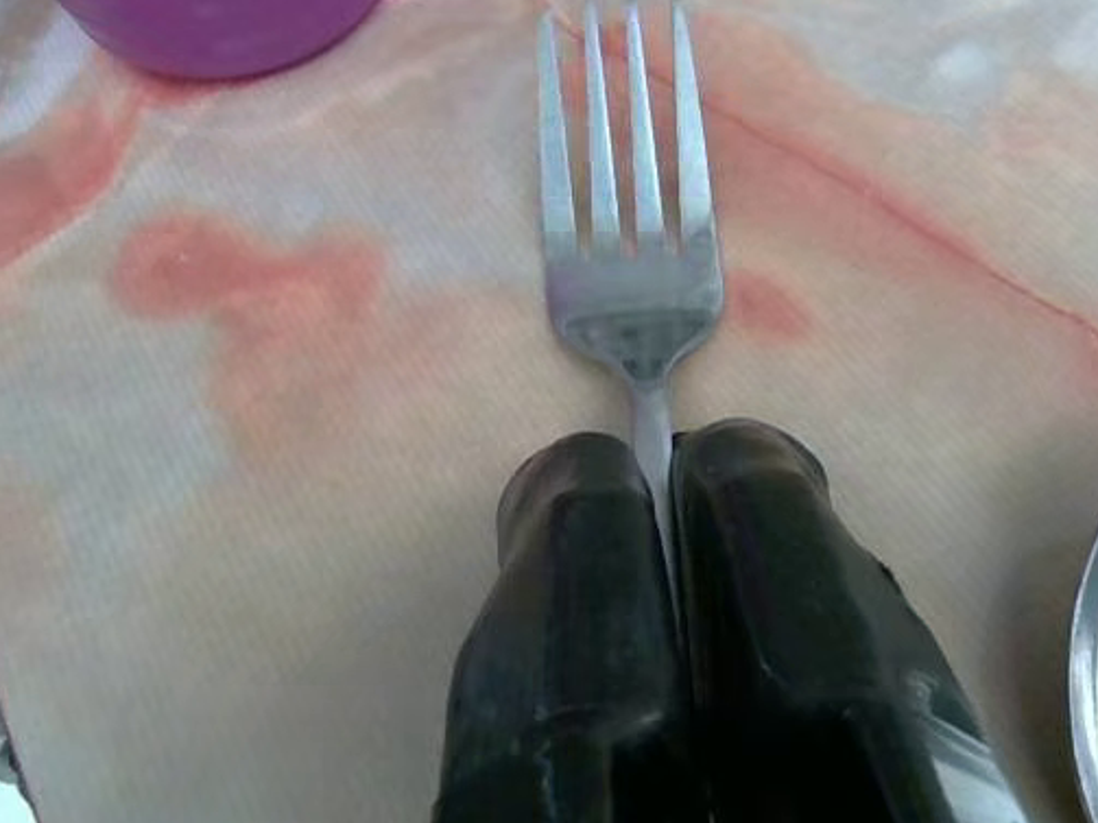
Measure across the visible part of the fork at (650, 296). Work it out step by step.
Real span: about 2.5 cm
Edge pixels: (546, 303), (721, 292)
Span in pixels = sqrt((721 - 546)^2 + (303 - 292)^2) = 175 px
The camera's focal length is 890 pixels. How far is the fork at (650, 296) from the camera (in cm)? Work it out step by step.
Distance = focal length * real span / span in pixels = 890 * 2.5 / 175 = 12.7 cm
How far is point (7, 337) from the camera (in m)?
0.121
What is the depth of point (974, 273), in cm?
12.0
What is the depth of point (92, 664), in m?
0.100
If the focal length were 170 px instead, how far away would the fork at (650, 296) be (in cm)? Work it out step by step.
Distance = focal length * real span / span in pixels = 170 * 2.5 / 175 = 2.4 cm
